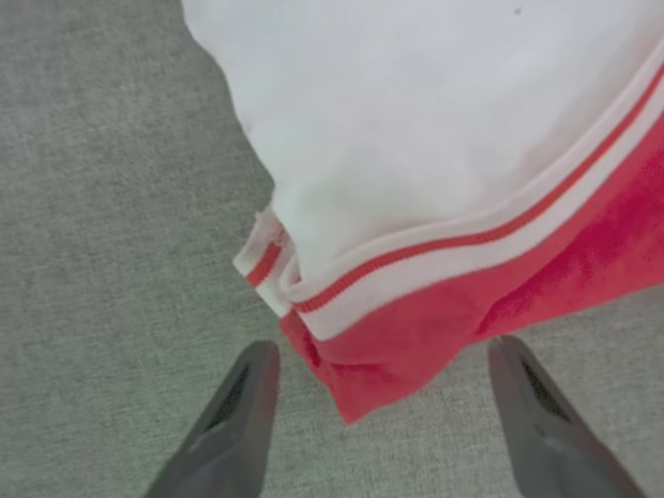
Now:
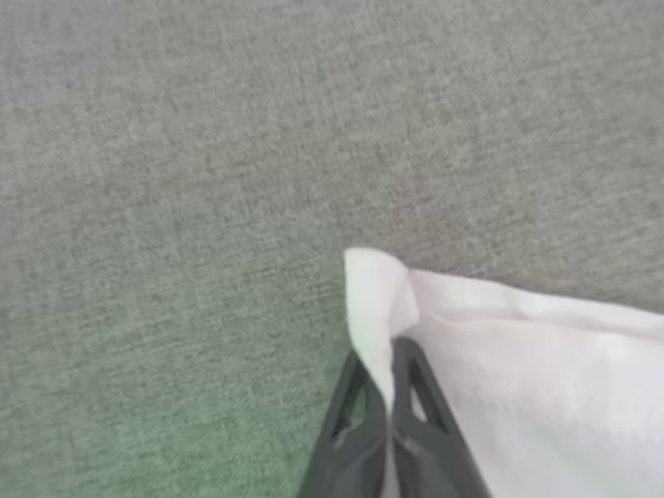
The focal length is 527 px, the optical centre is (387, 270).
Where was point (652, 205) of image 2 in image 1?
out of view
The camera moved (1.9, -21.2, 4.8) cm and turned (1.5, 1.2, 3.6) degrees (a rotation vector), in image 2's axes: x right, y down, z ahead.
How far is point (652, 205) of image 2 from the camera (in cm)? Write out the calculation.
In image 1: out of view, so can't triangulate
Depth by eye ≈ 12.1 cm
